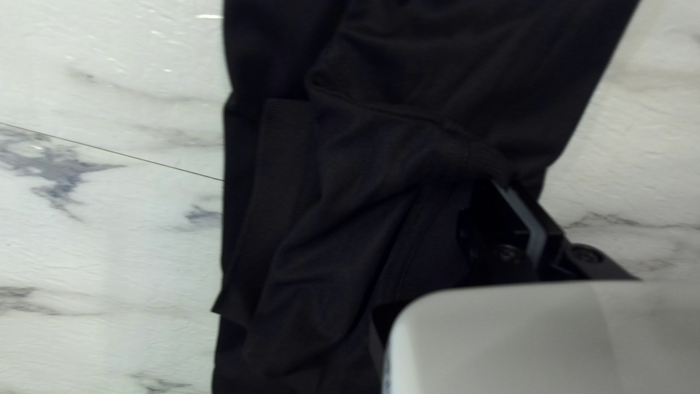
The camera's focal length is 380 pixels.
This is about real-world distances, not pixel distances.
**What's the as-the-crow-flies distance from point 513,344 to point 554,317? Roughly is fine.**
Measured point to point, point 513,344 and point 554,317 are 11 mm apart.

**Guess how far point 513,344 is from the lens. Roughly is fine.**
Along the camera's viewing axis, point 513,344 is 68 mm out.

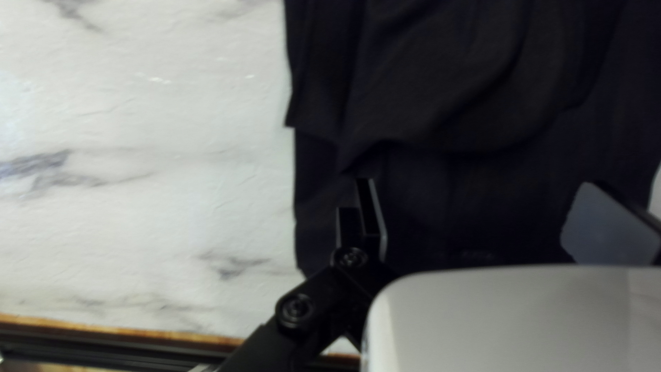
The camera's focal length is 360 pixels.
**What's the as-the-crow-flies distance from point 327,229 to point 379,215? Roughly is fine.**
Measured point to point, point 327,229 and point 379,215 are 88 mm apart.

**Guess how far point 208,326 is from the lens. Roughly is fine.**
Along the camera's viewing axis, point 208,326 is 281 mm out.

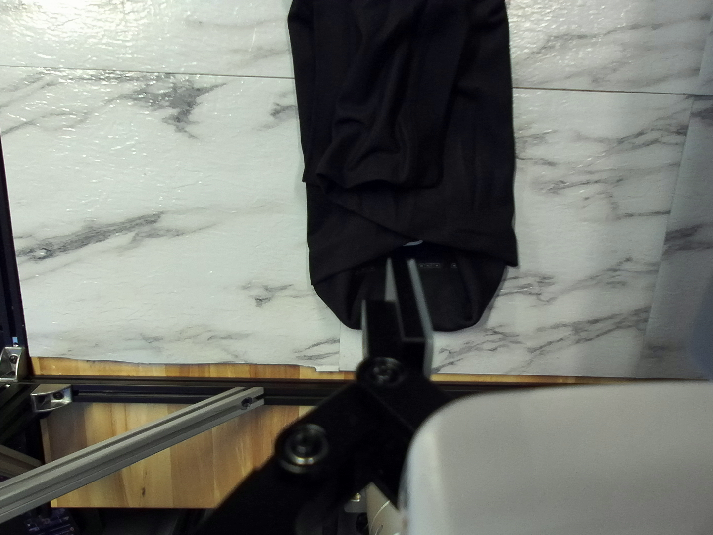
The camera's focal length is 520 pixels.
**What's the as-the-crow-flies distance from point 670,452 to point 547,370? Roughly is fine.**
Measured point to point, point 670,452 and point 547,370 are 501 mm apart.

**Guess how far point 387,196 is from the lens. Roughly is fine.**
Along the camera's viewing axis, point 387,196 is 447 mm out.

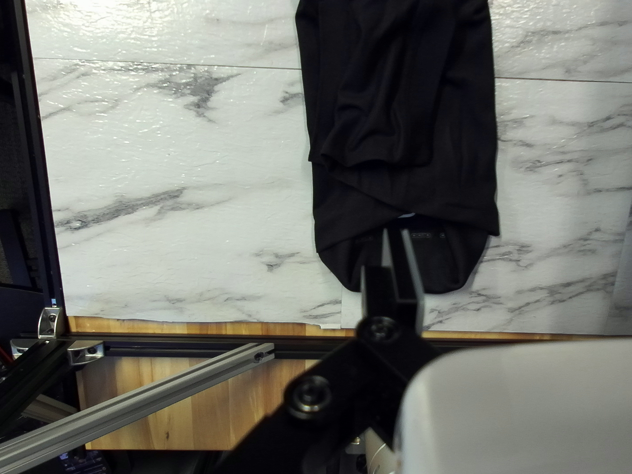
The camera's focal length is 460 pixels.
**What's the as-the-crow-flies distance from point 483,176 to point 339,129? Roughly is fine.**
Measured point to point, point 483,176 and point 339,129 are 155 mm apart.

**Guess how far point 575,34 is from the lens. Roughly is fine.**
Along the camera's viewing axis, point 575,34 is 439 mm out.

